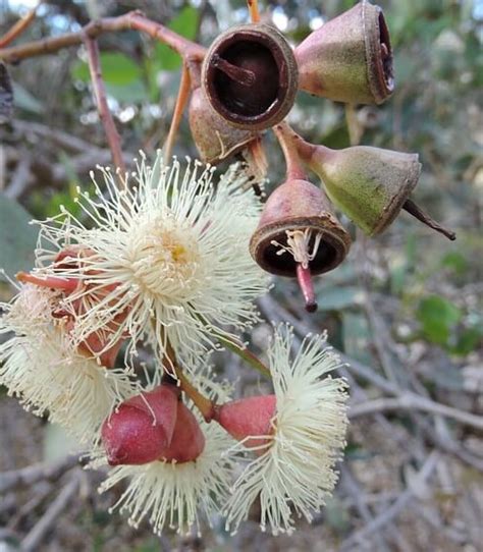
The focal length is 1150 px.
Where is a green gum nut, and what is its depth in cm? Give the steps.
Pixel: (367, 182)
Edge pixels: (310, 164), (408, 196)
Apparent size = sqrt((408 - 310)^2 + (196 - 164)^2) = 103 px
Real size ≈ 1.4 cm
Depth = focal length * real size / apparent size = 1150 * 1.4 / 103 = 15.6 cm
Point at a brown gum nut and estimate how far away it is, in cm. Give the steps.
Pixel: (265, 69)
Edge pixels: (251, 23), (254, 129)
Apparent size = sqrt((254 - 251)^2 + (129 - 23)^2) = 106 px
Real size ≈ 1.4 cm
Depth = focal length * real size / apparent size = 1150 * 1.4 / 106 = 15.2 cm
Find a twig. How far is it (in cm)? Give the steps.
Pixel: (104, 106)
Edge pixels: (87, 36), (123, 184)
Apparent size = sqrt((123 - 87)^2 + (184 - 36)^2) = 152 px
Real size ≈ 2.5 cm
Depth = focal length * real size / apparent size = 1150 * 2.5 / 152 = 18.9 cm
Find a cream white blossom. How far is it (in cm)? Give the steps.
Pixel: (162, 256)
Edge pixels: (40, 260), (248, 252)
Apparent size = sqrt((248 - 40)^2 + (260 - 252)^2) = 208 px
Real size ≈ 3.2 cm
Depth = focal length * real size / apparent size = 1150 * 3.2 / 208 = 17.7 cm
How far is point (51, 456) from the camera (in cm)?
24.2
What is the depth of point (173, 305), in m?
0.174
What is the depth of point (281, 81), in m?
0.149
